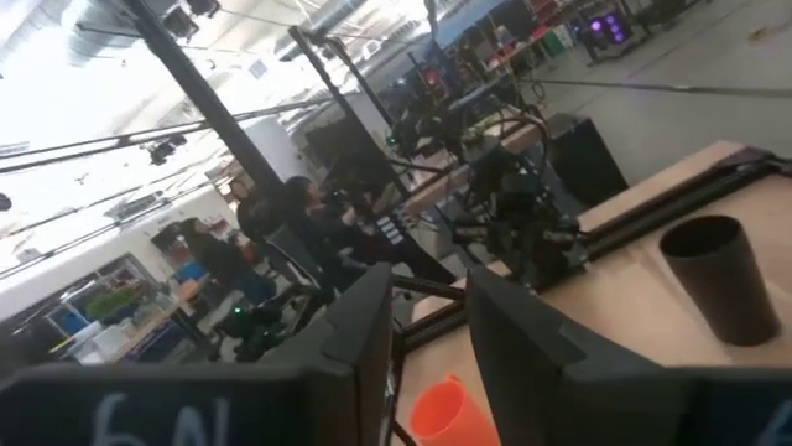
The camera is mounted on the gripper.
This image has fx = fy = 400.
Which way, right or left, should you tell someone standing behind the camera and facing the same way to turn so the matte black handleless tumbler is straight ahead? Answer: right
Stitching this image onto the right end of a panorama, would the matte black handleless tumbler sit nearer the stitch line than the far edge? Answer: no
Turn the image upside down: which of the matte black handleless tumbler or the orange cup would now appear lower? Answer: the matte black handleless tumbler
